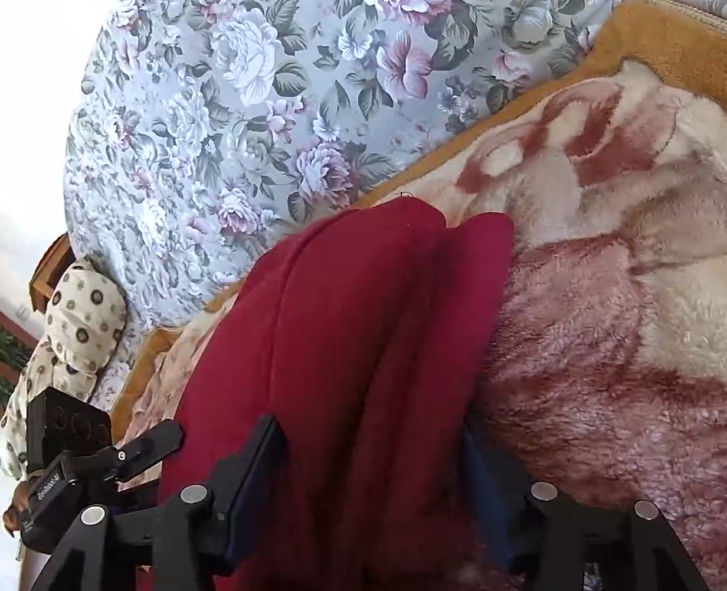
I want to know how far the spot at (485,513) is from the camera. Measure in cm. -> Roughly 7.4 centimeters.
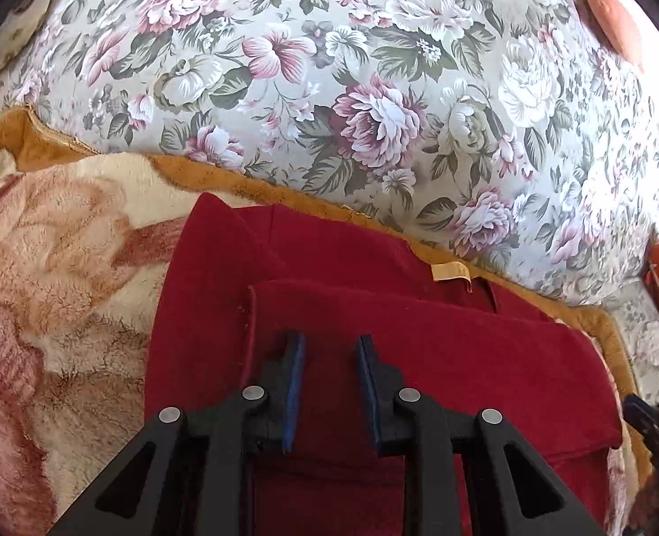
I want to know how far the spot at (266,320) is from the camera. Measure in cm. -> Roughly 13.3 centimeters.
